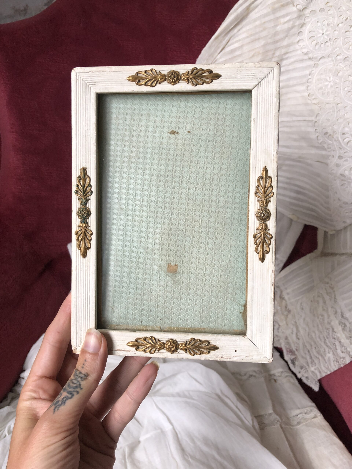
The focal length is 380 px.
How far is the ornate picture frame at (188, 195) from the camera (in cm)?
26.6
